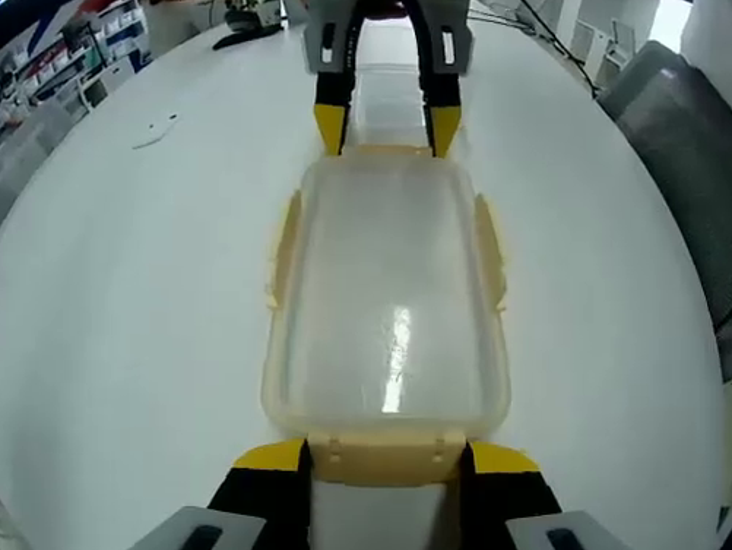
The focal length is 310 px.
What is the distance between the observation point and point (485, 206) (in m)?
0.169

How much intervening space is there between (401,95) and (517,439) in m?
0.313

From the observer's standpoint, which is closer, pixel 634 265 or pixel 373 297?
pixel 373 297

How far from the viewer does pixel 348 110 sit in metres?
0.176

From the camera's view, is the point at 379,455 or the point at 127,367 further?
the point at 127,367

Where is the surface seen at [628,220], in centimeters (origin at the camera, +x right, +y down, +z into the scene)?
(22.0, -5.3, 18.8)

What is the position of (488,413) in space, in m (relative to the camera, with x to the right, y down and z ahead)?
(0.051, 0.057, 0.113)

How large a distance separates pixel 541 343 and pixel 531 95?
1.079ft

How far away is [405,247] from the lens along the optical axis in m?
0.158

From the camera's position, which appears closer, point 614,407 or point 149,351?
point 614,407

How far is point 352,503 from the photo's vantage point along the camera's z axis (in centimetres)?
10.6

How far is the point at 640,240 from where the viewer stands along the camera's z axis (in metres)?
0.177

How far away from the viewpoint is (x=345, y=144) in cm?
23.3

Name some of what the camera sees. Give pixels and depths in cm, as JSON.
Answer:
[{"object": "yellow end latch", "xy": [386, 454], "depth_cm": 9.9}]

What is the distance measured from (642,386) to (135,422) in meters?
0.298

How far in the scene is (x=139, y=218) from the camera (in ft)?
0.687

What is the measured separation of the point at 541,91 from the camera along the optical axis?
314 mm

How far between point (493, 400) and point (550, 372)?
0.043 metres
